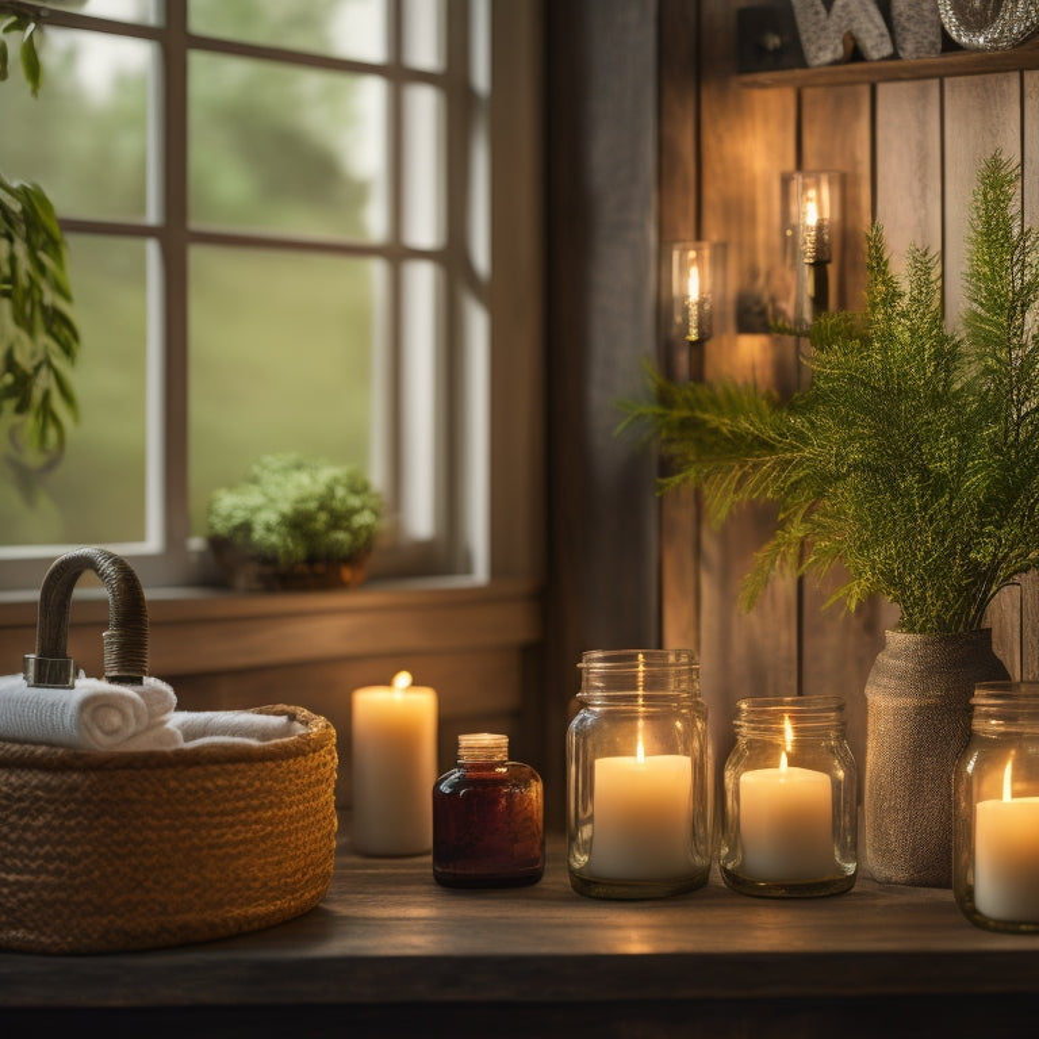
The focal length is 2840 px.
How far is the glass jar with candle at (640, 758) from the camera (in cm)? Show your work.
Edges: (635, 650), (640, 899)
True size ~ 14.4 cm
Size in the image = sqrt((640 - 635)**2 + (899 - 650)**2) = 249 px
Depth = focal length * true size / size in the image = 2840 * 14.4 / 249 = 164.2 cm
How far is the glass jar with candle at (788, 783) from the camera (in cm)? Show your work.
Edges: (788, 696), (788, 897)
True size ~ 11.6 cm
Size in the image = 897 - 696 = 201 px
Depth = focal length * true size / size in the image = 2840 * 11.6 / 201 = 163.9 cm
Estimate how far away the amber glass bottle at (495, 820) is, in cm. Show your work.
Edges: (487, 733), (487, 888)
True size ~ 9.0 cm
Size in the image = 888 - 733 = 155 px
Depth = focal length * true size / size in the image = 2840 * 9.0 / 155 = 164.9 cm
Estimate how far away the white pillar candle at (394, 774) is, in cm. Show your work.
Edges: (395, 674), (394, 857)
True size ~ 11.3 cm
Size in the image = sqrt((395 - 394)**2 + (857 - 674)**2) = 183 px
Depth = focal length * true size / size in the image = 2840 * 11.3 / 183 = 175.4 cm
